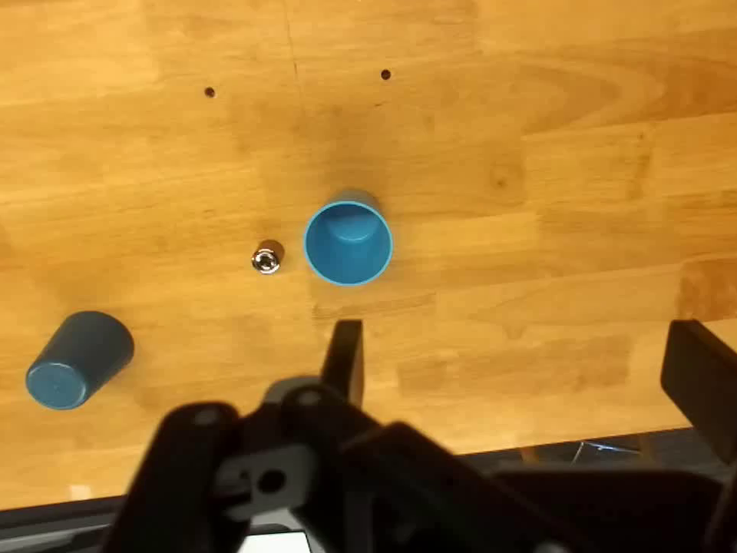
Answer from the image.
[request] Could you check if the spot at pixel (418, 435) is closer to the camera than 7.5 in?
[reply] yep
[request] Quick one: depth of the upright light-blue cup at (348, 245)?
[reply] 22.0 in
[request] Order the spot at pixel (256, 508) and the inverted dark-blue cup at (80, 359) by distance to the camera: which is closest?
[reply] the spot at pixel (256, 508)
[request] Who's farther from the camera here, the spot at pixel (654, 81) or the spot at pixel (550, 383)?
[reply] the spot at pixel (550, 383)
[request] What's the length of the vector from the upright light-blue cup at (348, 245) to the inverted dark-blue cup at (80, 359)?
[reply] 10.8 in
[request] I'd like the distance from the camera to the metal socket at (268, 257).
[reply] 22.1 in
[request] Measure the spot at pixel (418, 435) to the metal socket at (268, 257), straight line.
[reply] 18.9 in
